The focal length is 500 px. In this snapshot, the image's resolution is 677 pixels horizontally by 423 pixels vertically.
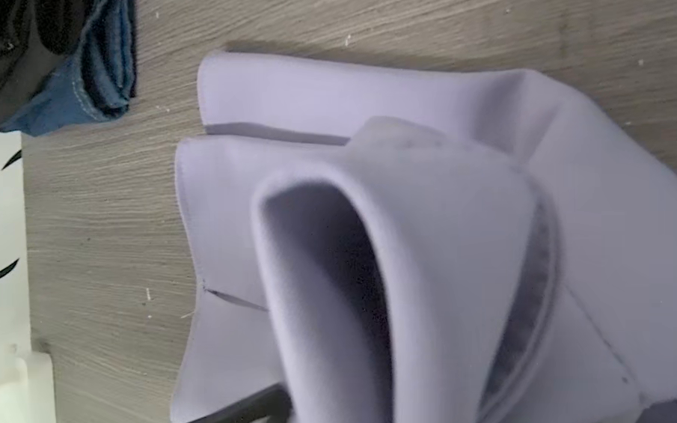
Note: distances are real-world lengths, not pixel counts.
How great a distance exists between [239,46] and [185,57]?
6.6cm

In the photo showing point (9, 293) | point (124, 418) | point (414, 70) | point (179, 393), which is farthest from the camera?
point (9, 293)

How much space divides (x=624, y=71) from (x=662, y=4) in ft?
0.089

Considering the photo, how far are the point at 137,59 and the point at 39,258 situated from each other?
29.2 cm

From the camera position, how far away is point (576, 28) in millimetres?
216

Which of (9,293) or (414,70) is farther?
(9,293)

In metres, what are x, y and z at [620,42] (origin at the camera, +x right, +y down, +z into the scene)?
(0.121, -0.068, 0.203)

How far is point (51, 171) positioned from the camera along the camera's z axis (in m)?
0.596

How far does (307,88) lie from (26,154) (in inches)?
18.24

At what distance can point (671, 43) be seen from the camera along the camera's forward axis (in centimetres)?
19.0

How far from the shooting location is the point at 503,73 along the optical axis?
0.771 ft

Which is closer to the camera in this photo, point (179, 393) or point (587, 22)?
point (587, 22)

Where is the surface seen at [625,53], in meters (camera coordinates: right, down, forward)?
(0.123, -0.063, 0.202)

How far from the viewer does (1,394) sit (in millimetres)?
146

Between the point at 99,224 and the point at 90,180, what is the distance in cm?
4.2

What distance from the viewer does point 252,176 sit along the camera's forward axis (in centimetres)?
34.8

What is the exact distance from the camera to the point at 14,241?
65.9 centimetres

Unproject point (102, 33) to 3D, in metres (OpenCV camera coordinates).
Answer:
(-0.191, -0.137, 0.457)

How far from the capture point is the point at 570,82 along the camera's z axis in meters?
0.217

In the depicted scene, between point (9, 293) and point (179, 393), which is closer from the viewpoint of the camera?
point (179, 393)

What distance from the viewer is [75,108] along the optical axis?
473mm

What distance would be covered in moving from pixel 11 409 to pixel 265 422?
0.350 ft

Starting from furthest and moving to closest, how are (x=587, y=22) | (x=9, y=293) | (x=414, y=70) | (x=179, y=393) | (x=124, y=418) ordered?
(x=9, y=293) → (x=124, y=418) → (x=179, y=393) → (x=414, y=70) → (x=587, y=22)
